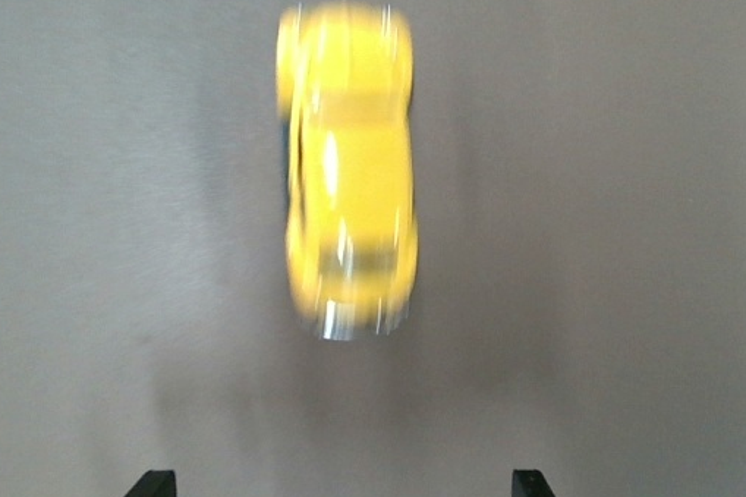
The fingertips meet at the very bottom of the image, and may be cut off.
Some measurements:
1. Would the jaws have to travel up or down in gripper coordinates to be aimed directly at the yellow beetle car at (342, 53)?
up
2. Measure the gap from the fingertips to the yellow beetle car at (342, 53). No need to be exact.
roughly 0.12 m
